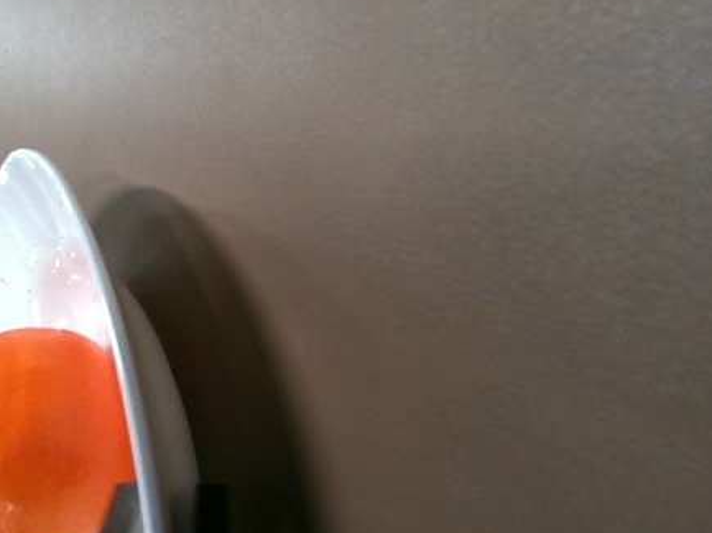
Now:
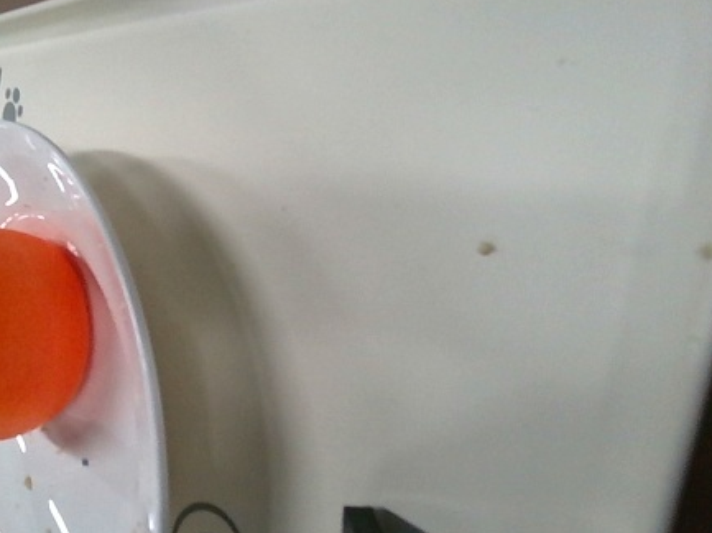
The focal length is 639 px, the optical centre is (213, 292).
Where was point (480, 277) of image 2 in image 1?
out of view
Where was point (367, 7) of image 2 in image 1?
out of view
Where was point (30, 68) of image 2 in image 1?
out of view
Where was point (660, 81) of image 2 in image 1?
out of view
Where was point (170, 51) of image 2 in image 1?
out of view
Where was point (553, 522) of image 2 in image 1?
out of view
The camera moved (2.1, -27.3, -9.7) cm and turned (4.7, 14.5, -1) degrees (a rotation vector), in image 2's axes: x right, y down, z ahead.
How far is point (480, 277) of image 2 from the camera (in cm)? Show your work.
Same point in image 1: out of view, so can't triangulate
Depth by eye ≈ 12.3 cm
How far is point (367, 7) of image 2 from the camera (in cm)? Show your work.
Same point in image 1: out of view, so can't triangulate
Depth by eye ≈ 14.3 cm
